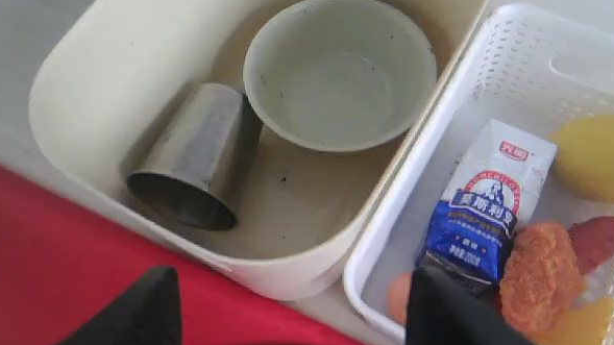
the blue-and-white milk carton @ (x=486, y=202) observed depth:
0.303 m.
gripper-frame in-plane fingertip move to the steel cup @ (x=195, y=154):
0.059 m left, then 0.034 m down.
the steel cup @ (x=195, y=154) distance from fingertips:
0.211 m.
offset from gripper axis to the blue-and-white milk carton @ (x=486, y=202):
0.115 m right, then 0.055 m down.
